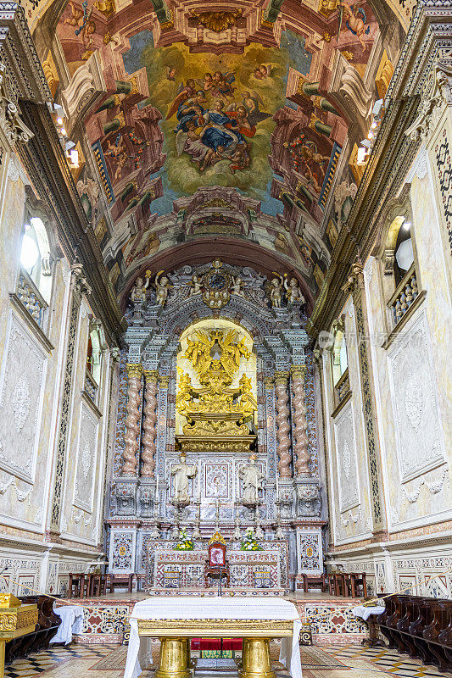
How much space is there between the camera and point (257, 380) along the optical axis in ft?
59.0

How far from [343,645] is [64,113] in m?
9.72

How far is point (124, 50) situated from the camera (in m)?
11.2

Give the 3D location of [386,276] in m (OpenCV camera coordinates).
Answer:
(2.89, -1.13, 10.84)

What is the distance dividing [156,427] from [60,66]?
33.5 ft

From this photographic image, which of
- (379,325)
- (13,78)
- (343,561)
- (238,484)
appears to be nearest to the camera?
(13,78)

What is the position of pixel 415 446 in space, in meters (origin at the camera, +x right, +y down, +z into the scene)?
(2.83, 1.60, 8.95)

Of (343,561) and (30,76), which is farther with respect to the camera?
(343,561)

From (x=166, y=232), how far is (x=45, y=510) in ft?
31.5

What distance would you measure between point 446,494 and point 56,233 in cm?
791

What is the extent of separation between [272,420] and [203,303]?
4.21 m

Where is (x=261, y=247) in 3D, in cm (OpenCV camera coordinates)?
(109, -281, 1831)

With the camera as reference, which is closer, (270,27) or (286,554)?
(270,27)

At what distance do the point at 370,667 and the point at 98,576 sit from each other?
7119mm

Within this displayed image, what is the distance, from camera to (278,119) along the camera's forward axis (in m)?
13.5

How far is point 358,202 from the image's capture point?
11.7 metres

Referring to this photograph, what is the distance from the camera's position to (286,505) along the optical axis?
52.6 ft

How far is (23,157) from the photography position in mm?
9055

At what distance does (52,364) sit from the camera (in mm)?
10844

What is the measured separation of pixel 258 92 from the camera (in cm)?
1302

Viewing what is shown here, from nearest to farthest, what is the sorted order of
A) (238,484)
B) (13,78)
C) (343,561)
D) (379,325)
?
(13,78) → (379,325) → (343,561) → (238,484)

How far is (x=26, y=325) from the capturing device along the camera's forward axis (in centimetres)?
904

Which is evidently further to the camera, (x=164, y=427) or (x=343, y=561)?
(x=164, y=427)
